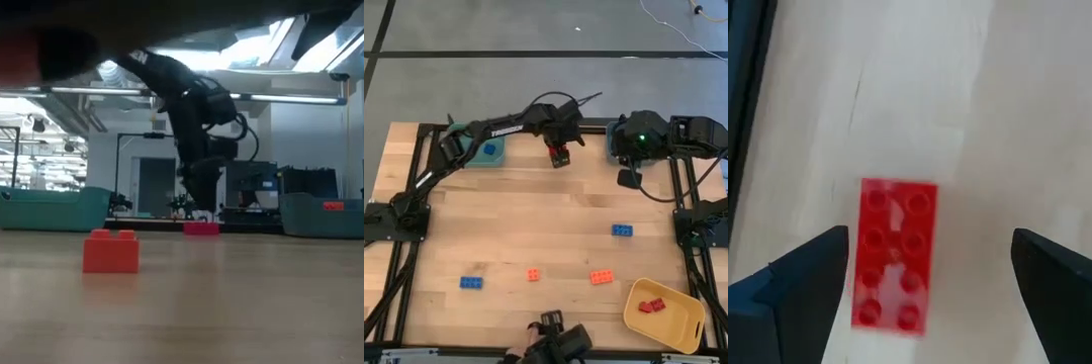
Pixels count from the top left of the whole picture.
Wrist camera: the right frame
<question>Report the depth value at the red oblong block at (x=898, y=256). Give it in centimeters. Leave out the unit.</question>
<answer>13.3</answer>
<question>Find the left/right offset of the red oblong block at (x=898, y=256) relative to the tips of the gripper. Give it in centimeters. Leave out the unit. Count right as positive.</question>
<answer>-1.2</answer>
<question>Looking at this wrist-camera photo, should the end effector go up or down to be pointed right at the red oblong block at (x=898, y=256)?</question>
<answer>down</answer>
